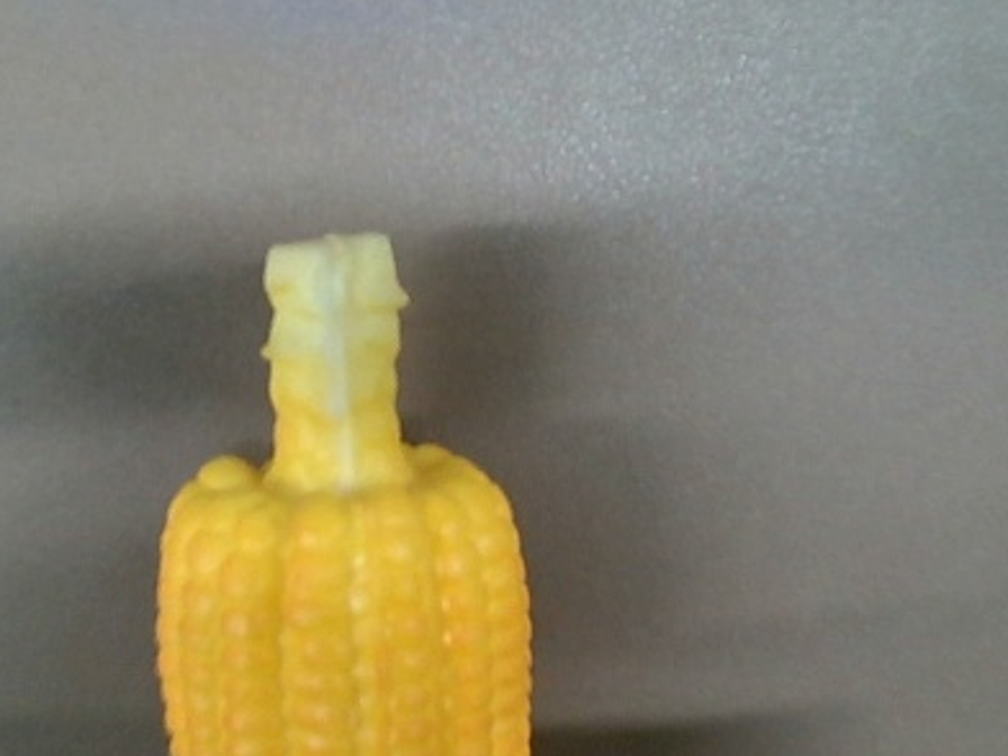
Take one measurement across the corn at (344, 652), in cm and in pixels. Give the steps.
Real size ≈ 4.8 cm
Opposite edges: (160, 655), (528, 650)
Apparent size = √((528 − 160)² + (655 − 650)²) = 368 px
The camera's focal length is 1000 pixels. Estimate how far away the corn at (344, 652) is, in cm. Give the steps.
Depth = focal length × real size / apparent size = 1000 × 4.8 / 368 = 13.0 cm
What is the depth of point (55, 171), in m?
0.142
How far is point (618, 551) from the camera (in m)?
0.157
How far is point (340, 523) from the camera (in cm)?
12.3
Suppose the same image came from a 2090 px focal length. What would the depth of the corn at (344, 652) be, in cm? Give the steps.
Depth = focal length × real size / apparent size = 2090 × 4.8 / 368 = 27.3 cm
